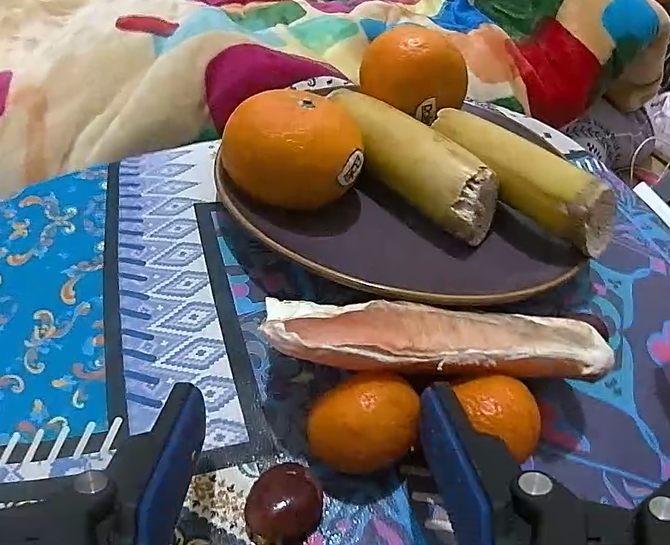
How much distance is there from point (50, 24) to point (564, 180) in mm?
669

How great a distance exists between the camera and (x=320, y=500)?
121 millimetres

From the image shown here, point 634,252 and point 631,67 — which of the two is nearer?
point 634,252

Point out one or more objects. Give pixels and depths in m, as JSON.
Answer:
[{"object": "dark red fruit", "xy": [285, 503], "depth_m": 0.115}]

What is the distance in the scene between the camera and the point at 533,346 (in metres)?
0.13

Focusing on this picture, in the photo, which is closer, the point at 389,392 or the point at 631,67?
the point at 389,392

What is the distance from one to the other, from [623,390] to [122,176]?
27.1 cm

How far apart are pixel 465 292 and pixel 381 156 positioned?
7.8cm

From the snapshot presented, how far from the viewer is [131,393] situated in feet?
0.49

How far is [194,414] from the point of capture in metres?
0.10

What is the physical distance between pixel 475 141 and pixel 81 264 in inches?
7.70

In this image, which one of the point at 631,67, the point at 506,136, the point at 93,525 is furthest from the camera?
the point at 631,67

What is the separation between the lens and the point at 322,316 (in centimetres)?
13.2

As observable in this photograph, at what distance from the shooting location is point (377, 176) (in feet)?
0.71

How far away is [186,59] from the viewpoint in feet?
1.26

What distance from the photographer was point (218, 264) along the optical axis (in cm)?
19.3

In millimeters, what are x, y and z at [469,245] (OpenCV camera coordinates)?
(61, -12, 204)

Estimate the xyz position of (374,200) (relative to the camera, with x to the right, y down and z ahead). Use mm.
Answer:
(19, -35, 225)
